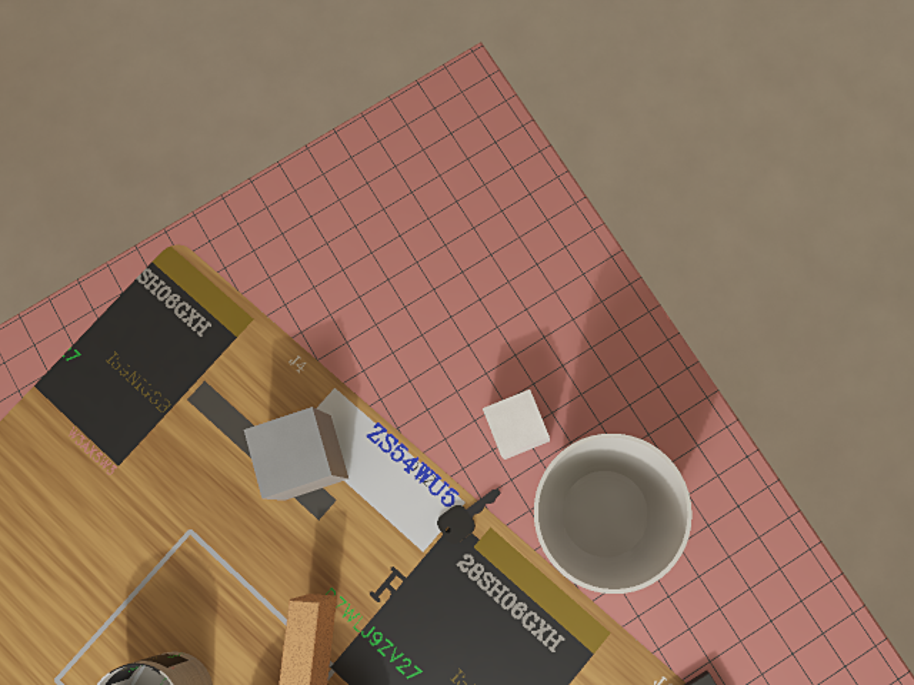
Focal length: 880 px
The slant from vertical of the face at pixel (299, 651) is 90°.
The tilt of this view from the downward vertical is 13°.
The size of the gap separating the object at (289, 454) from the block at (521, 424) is 11cm.
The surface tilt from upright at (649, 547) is 16°.
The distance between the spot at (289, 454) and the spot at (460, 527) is 13cm.
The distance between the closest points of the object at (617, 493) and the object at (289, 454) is 14cm.
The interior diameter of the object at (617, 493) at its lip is 9cm.
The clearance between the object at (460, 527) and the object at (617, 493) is 4cm.
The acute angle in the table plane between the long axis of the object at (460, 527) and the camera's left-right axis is 36°.
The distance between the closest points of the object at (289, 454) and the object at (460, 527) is 7cm.
